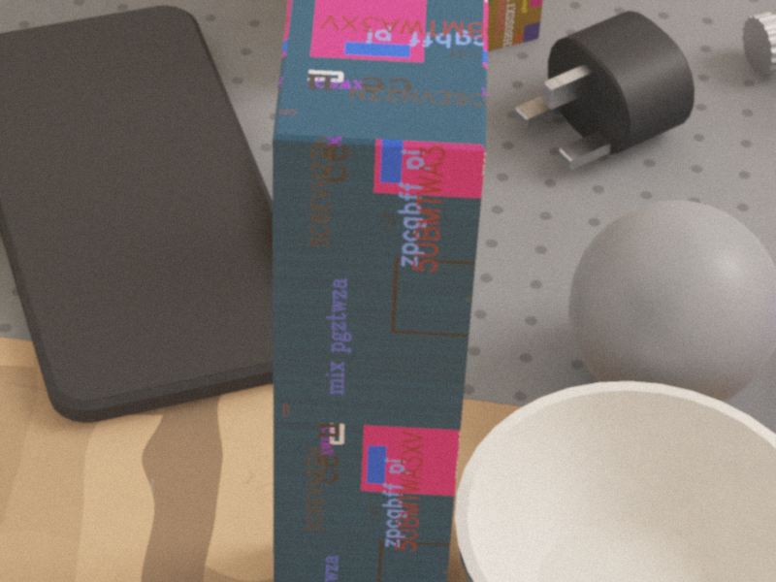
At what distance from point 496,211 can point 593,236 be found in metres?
0.03

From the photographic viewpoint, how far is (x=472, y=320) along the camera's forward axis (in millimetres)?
628

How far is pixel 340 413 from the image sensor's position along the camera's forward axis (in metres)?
0.46

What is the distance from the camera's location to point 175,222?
639 millimetres

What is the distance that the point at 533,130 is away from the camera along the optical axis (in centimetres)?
68.5

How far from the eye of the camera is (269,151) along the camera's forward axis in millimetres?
674

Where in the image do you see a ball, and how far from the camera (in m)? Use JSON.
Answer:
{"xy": [675, 301], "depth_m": 0.566}

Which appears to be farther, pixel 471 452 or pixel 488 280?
pixel 488 280

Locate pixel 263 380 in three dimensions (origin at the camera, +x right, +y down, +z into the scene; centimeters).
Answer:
(-3.4, 2.4, 60.4)

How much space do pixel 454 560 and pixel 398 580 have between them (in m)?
0.07

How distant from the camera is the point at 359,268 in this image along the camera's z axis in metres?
0.43

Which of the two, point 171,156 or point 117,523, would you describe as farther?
point 171,156

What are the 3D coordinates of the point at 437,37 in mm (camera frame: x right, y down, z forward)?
(10, -49, 429)

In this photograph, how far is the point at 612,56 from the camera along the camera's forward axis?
659mm

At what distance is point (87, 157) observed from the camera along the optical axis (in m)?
0.66

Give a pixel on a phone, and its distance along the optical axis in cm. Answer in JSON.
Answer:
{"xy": [132, 215], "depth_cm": 64.0}

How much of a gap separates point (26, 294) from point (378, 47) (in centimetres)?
22.0

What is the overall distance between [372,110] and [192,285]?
21.7 cm
